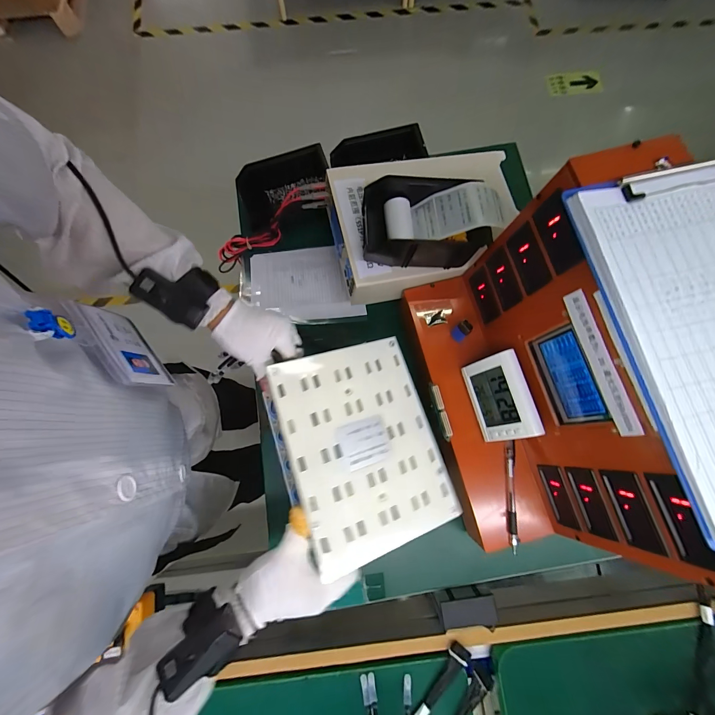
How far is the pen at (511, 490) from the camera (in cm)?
45.9
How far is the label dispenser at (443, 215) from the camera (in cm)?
48.4
